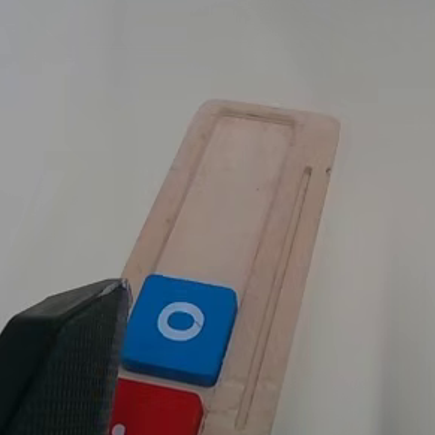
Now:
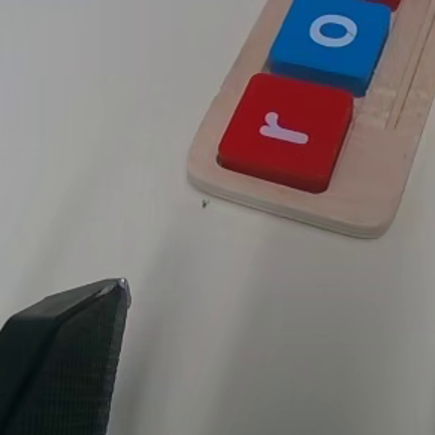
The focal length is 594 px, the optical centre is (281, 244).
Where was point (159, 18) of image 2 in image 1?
[8, 310]
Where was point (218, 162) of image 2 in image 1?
out of view
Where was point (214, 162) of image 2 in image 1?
out of view
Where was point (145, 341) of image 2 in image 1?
out of view
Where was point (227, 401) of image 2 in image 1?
out of view
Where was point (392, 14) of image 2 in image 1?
[238, 294]
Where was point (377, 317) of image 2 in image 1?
out of view
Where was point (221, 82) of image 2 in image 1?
hidden
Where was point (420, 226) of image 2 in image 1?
out of view
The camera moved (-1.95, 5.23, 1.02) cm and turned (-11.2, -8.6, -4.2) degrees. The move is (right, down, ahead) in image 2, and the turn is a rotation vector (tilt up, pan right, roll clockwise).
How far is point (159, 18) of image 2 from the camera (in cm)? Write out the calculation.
Match in image 1: (8, 310)
Lens distortion: small
With the camera's turn undone = (8, 310) rotated by (11.2, 8.6, 4.2) degrees = (110, 177)
Disparity in y = 177 − 18 = 159 px
Pixels from centre = 177 − 244 = -67 px
Depth = (focal length × move down − pixels from centre × move ahead) / disparity = (594 × 5.23 − (-67) × 1.02) / 159 = (3106.62 − (-68.34)) / 159 = 3174.96 / 159 = 20.0 cm
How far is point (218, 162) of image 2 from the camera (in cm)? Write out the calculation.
Match in image 1: out of view, so can't triangulate
Depth ≈ 16.3 cm
